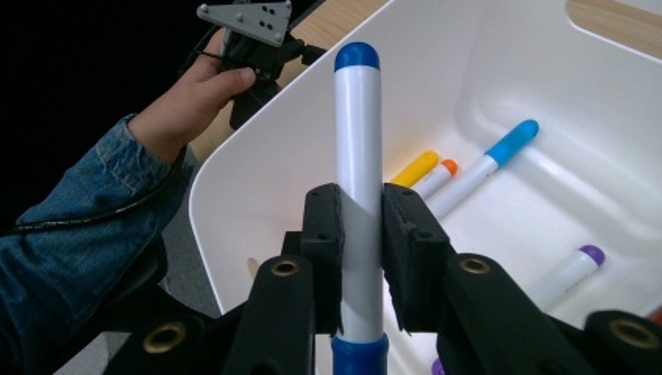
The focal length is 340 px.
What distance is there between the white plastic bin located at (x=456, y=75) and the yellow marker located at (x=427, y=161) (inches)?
2.8
